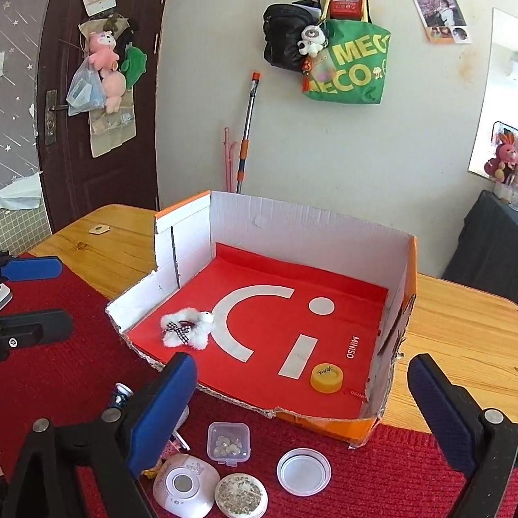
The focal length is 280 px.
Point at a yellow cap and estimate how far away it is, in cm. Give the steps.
Pixel: (327, 378)
Edges: (310, 376), (342, 380)
Size in pixels = √((342 - 310)² + (380 - 376)²) = 32 px
True size ≈ 2.9 cm
Distance = focal length × true size / size in pixels = 280 × 2.9 / 32 = 25.4 cm
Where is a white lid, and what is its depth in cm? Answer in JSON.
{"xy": [304, 471], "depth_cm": 18.3}
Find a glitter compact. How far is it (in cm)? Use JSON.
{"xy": [241, 497], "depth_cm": 14.1}
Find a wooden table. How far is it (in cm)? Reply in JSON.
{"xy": [477, 334], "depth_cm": 34.3}
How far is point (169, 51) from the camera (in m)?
1.111
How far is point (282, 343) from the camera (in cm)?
29.9
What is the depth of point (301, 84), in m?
1.081
